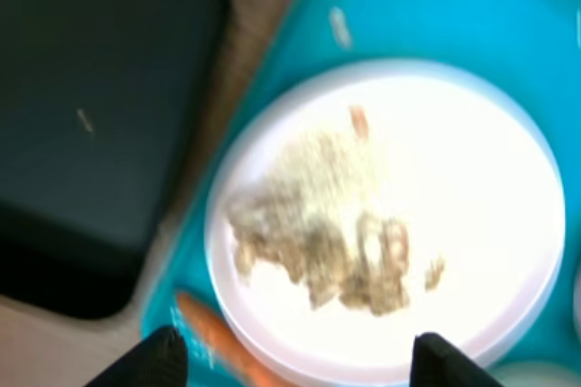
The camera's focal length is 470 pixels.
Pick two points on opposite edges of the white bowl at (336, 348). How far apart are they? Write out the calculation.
Actual size ≈ 18.8 cm
Edge pixels: (215, 292), (554, 162)
Size in the image = √((554 − 215)² + (292 − 162)²) = 363 px
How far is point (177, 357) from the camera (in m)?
0.089
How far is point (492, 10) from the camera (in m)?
0.226
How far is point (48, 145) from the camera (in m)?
0.241
